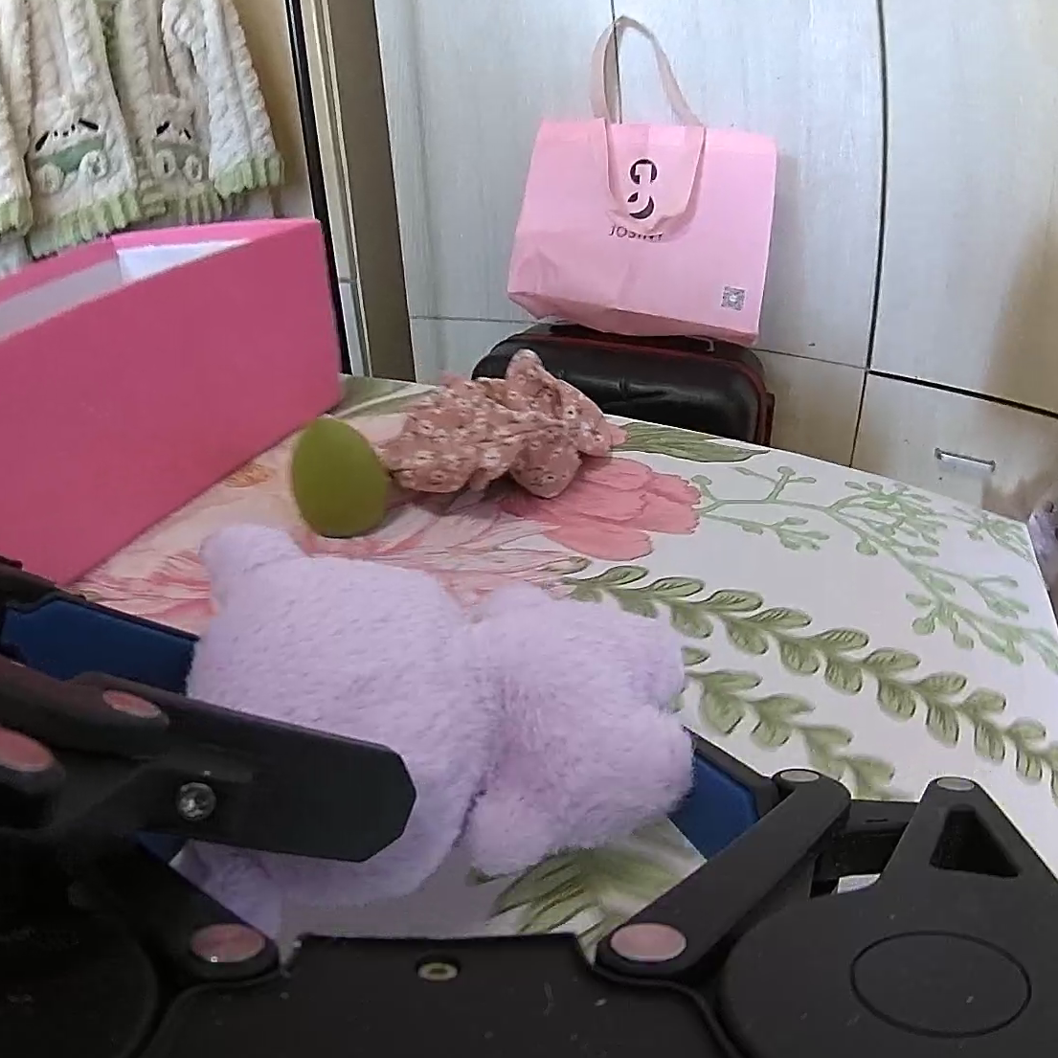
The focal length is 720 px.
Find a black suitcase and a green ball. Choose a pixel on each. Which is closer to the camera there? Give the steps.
Black suitcase: pixel (687, 383), depth ~ 75.1 cm
Green ball: pixel (341, 483), depth ~ 27.9 cm
Depths: 27.9 < 75.1
Answer: green ball
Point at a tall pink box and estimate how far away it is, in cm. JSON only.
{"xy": [38, 417], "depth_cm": 24.2}
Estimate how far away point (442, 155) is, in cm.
90.8
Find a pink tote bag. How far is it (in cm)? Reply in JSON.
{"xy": [644, 228], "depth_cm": 74.2}
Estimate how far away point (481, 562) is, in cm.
26.9
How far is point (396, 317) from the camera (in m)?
1.312
